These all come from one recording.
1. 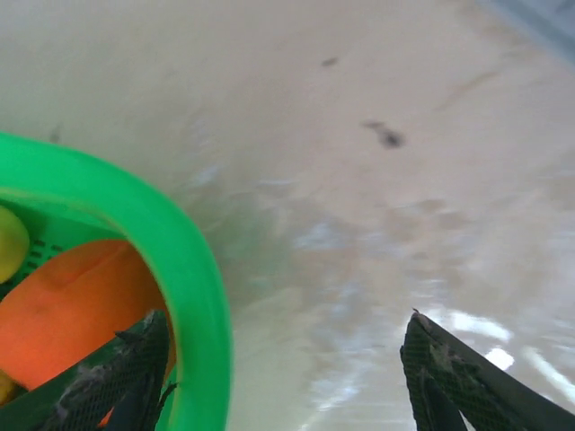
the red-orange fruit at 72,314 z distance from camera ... 13 cm
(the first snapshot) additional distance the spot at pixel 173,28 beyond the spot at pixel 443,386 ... 14 cm
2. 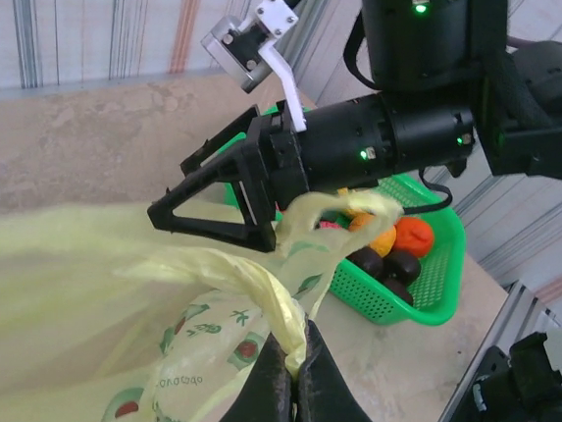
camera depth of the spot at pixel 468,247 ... 81 cm
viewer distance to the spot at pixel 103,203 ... 50 cm
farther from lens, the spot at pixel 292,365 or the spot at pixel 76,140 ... the spot at pixel 76,140
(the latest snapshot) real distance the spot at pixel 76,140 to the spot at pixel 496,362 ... 71 cm
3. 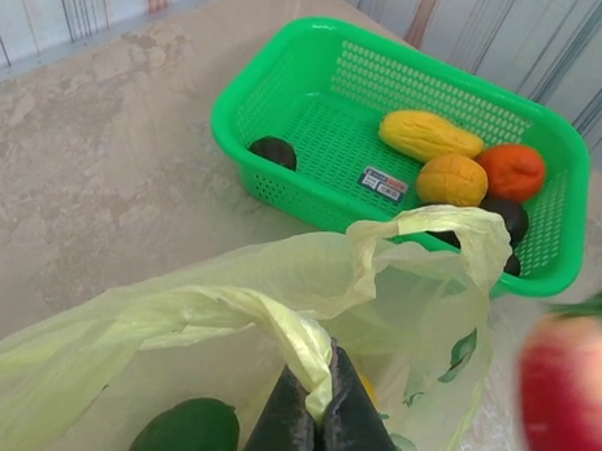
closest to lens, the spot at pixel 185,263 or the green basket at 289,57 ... the spot at pixel 185,263
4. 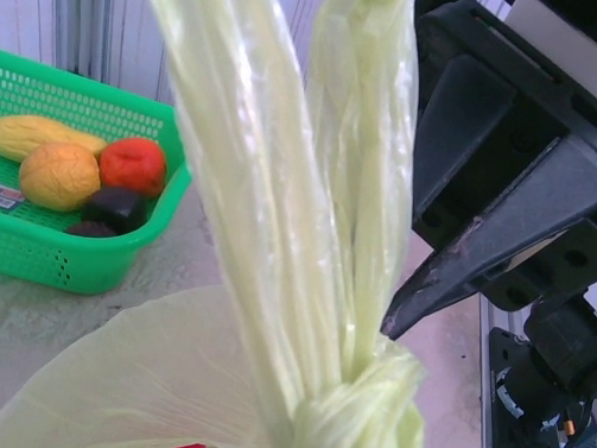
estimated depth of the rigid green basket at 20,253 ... 39 cm
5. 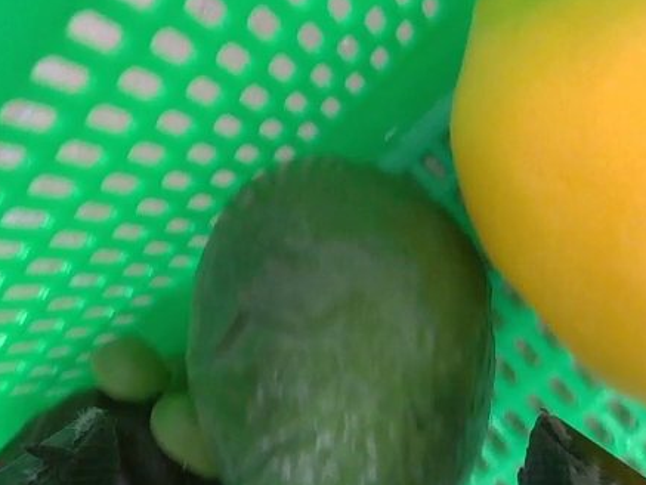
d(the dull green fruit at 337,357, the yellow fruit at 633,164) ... 5 cm
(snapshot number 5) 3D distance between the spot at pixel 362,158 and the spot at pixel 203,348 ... 6 cm
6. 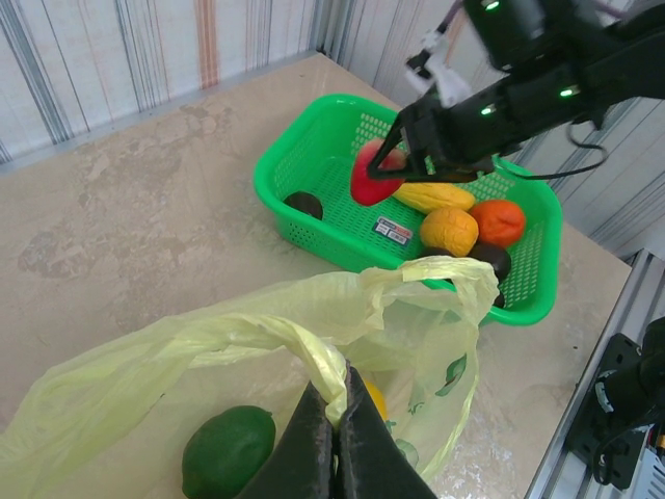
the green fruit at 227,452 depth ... 33 cm
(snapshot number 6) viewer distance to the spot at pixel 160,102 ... 68 cm
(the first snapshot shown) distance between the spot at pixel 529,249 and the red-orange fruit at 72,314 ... 21 cm
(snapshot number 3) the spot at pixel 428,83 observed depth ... 60 cm
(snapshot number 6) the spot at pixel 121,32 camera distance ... 56 cm
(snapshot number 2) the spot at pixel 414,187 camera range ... 64 cm
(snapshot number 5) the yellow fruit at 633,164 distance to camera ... 8 cm
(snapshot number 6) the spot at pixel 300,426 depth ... 7 cm
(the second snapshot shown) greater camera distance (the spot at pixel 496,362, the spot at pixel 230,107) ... the spot at pixel 230,107
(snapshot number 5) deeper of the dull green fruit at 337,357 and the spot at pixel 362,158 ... the spot at pixel 362,158
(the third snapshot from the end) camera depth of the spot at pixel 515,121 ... 12 cm
